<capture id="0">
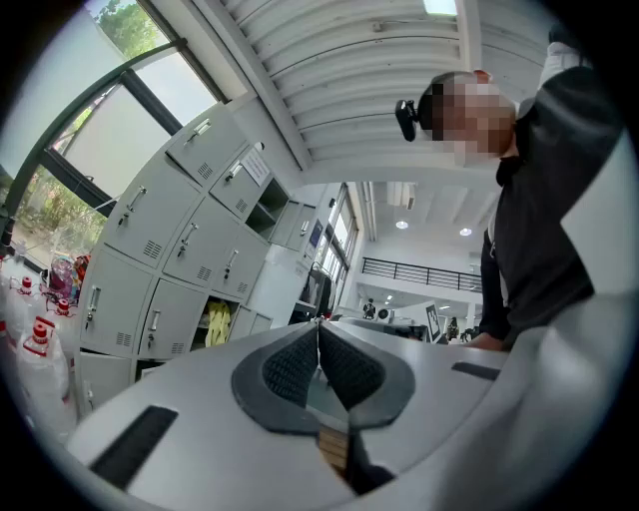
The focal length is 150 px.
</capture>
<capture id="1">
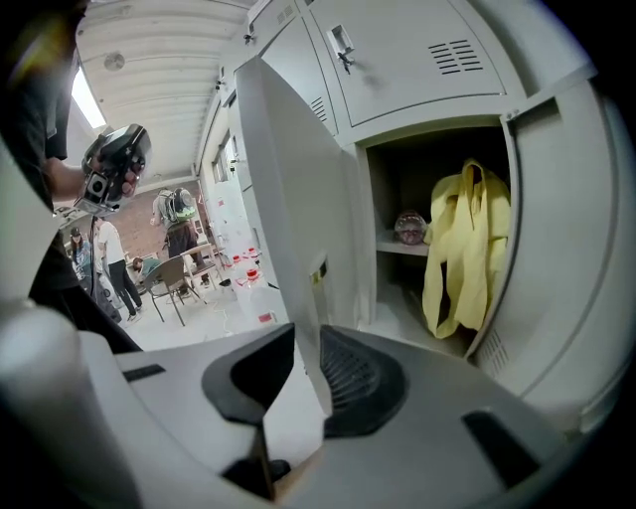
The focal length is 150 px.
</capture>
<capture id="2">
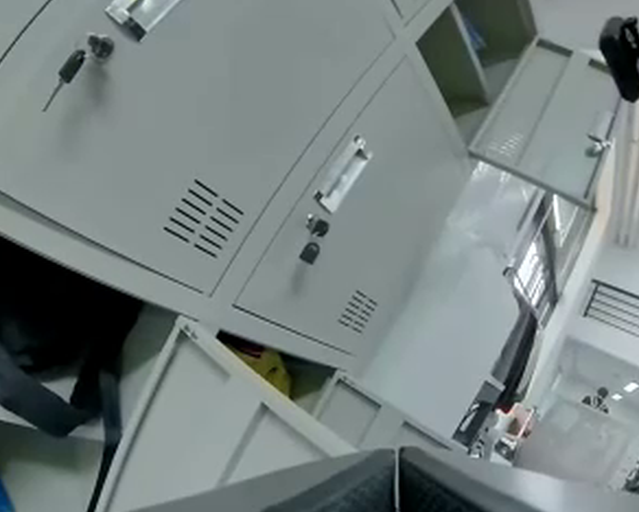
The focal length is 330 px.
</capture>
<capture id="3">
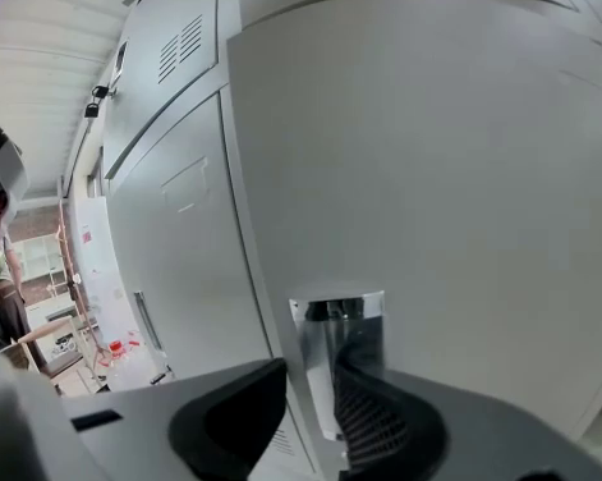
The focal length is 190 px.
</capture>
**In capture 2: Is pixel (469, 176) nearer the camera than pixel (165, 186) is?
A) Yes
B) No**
B

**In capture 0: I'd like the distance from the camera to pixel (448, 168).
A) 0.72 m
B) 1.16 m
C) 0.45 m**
B

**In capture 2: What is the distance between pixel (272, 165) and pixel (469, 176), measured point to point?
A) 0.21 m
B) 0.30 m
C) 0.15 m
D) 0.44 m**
D

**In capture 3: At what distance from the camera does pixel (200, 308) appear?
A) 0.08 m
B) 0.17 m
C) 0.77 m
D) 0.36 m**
B

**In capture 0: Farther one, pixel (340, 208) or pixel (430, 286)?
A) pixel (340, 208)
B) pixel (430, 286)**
B

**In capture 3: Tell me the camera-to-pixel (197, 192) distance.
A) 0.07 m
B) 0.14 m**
B

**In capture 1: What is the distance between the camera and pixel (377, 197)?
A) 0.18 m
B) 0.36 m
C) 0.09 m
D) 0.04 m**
B

